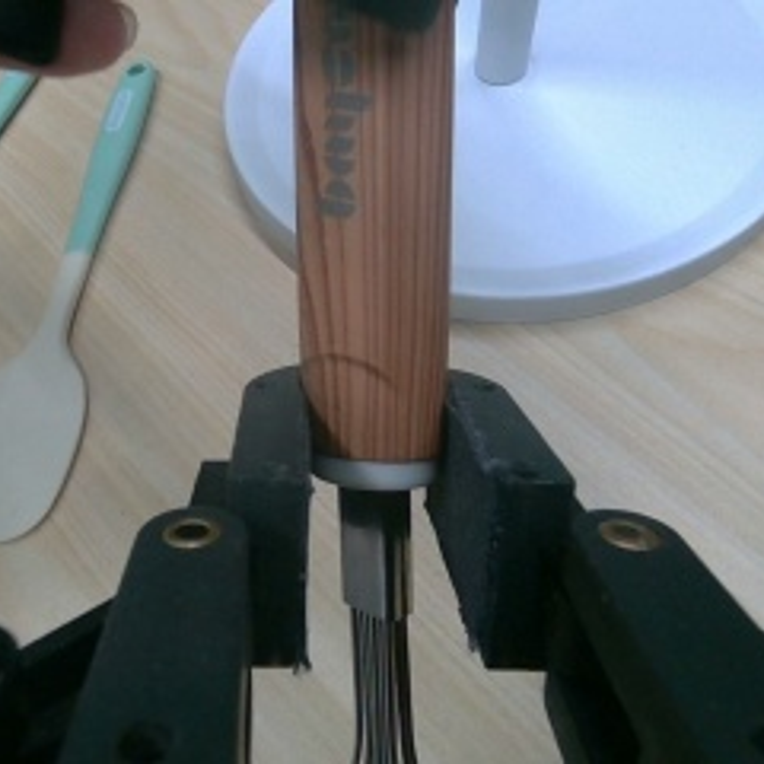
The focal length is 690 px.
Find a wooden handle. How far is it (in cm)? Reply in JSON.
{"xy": [370, 68], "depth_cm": 8.2}
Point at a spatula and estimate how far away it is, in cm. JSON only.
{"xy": [23, 421], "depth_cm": 22.3}
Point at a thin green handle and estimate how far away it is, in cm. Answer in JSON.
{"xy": [128, 106], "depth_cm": 27.9}
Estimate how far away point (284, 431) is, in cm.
8.2
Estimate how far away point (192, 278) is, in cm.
24.3
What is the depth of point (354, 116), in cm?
8.3
